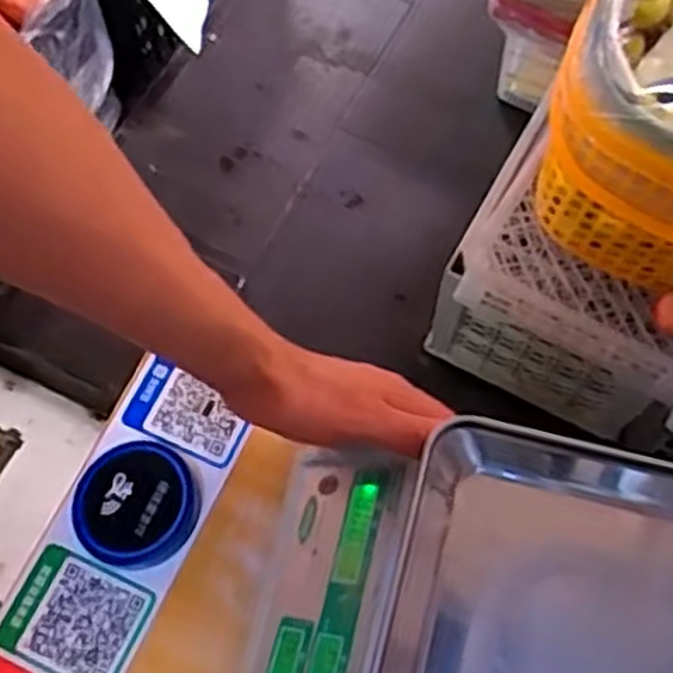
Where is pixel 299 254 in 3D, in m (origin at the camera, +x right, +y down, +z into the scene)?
(-0.056, -0.124, 1.331)

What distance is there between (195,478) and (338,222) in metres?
0.830

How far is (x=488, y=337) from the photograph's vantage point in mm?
1138

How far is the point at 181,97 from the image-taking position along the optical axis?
1.456 metres

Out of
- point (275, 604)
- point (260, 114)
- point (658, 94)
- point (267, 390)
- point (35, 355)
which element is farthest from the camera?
point (260, 114)

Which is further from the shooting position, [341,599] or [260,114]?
[260,114]

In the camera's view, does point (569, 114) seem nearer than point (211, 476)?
No

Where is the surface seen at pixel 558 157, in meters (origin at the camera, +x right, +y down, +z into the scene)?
(0.222, -0.179, 0.873)

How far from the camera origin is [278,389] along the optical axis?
44.3cm

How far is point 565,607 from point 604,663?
0.141 ft

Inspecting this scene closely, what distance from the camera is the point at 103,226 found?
40.3cm

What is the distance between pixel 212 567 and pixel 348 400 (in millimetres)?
171

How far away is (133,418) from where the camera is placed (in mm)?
582

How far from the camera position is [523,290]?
3.122 ft

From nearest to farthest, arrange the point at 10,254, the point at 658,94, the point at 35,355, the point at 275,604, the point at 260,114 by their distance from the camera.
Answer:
the point at 10,254
the point at 275,604
the point at 658,94
the point at 35,355
the point at 260,114

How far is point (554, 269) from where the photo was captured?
3.287 feet

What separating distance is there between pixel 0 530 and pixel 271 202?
0.615 meters

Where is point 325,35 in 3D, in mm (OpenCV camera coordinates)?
(-17, -510, 1490)

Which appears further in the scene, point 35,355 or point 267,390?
point 35,355

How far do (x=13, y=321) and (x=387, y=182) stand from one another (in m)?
0.586

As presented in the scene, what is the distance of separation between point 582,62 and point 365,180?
59.9 cm

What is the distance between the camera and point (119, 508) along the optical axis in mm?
546

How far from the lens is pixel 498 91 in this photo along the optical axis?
142.8 centimetres
